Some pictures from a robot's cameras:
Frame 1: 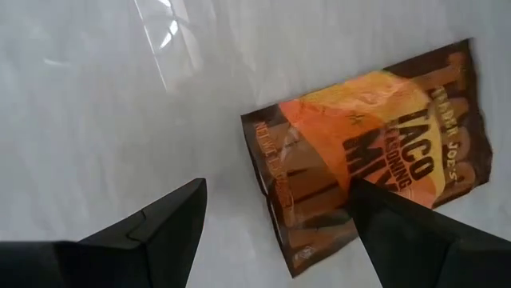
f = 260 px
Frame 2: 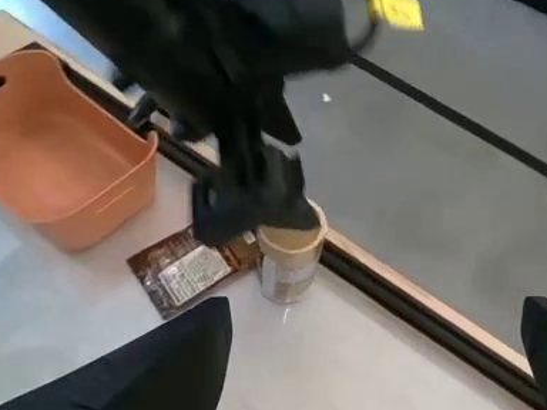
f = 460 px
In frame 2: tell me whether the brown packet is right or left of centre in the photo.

Left

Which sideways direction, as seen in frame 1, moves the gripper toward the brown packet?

Right

